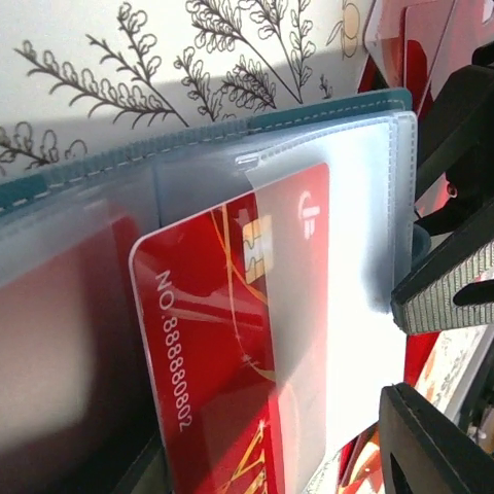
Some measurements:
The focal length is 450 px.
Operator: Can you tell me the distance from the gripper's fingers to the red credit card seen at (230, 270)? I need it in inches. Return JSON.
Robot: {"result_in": 1.4}
